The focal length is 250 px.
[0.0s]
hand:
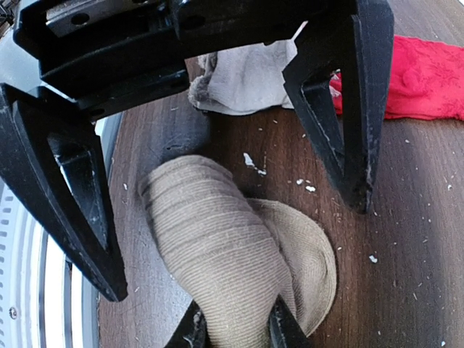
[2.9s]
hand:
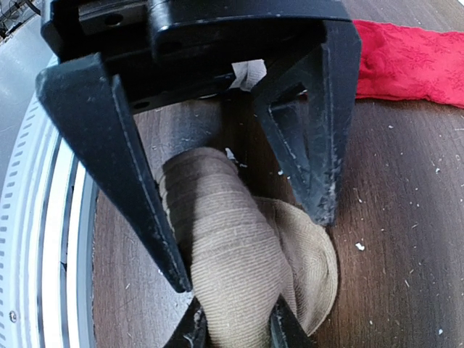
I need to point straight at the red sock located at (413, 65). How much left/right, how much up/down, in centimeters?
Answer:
Right: 12.4 centimeters, then up: 10.4 centimeters
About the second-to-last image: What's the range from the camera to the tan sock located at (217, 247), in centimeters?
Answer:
Approx. 7.1 centimeters
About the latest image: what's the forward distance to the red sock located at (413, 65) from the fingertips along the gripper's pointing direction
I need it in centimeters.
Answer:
Approx. 8.6 centimeters
